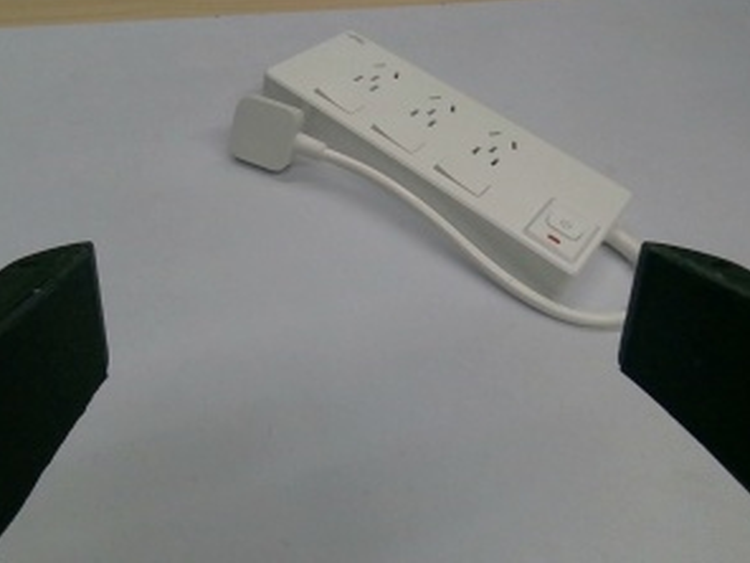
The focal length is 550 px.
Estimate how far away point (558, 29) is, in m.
0.478
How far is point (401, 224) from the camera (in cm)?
30.5
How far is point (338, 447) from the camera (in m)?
0.222
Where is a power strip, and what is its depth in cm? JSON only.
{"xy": [533, 206], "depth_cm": 29.2}
